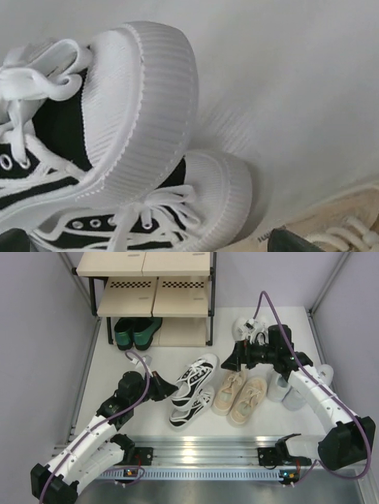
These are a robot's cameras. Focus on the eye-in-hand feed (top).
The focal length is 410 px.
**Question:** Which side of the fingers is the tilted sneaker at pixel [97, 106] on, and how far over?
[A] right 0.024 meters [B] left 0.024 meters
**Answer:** [B] left 0.024 meters

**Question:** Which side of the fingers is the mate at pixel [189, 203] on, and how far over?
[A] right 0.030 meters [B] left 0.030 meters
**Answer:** [A] right 0.030 meters

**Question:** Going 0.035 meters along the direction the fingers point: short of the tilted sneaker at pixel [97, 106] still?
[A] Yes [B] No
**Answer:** [A] Yes

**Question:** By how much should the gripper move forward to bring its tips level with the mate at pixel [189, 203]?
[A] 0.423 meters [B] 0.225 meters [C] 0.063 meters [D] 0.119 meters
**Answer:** [D] 0.119 meters

